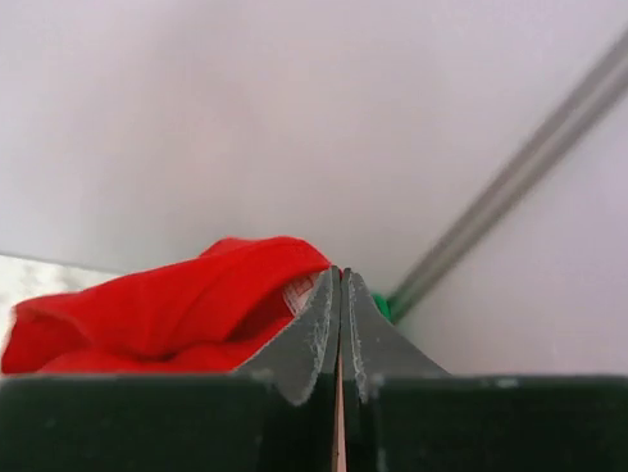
The distance from the camera to the point at x=545, y=55 comes out to 399 mm.
The real-world distance between the point at x=492, y=461 and the point at x=319, y=228 is approximately 559 mm.
Seen from the camera, of the point at x=86, y=89 and the point at x=355, y=318 the further one is the point at x=86, y=89.
Along the camera's viewing axis, the point at x=492, y=461 is 30 mm out.
The picture puts the point at x=319, y=228 at a depth of 589 mm.
The estimated distance from the point at x=581, y=136 to the point at x=86, y=89 is 430 mm.
